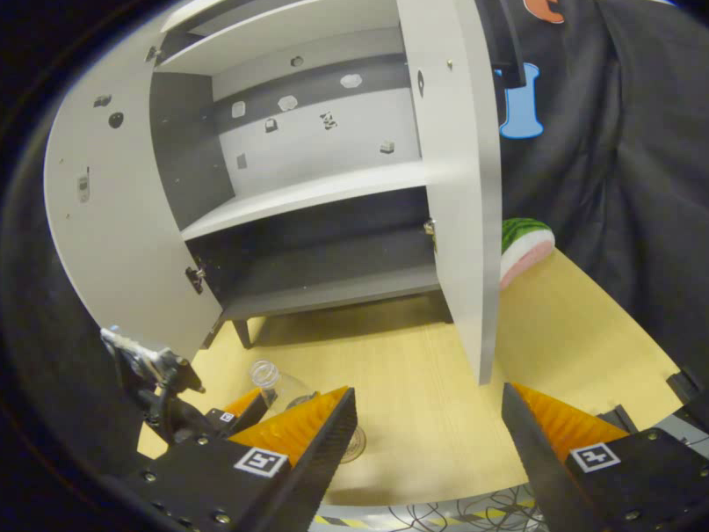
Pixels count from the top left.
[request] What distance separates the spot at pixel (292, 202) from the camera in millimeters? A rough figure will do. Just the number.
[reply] 440
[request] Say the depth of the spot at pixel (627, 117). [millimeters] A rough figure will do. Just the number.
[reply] 448
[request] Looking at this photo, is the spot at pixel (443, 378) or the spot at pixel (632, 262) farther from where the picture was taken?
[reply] spot at pixel (632, 262)
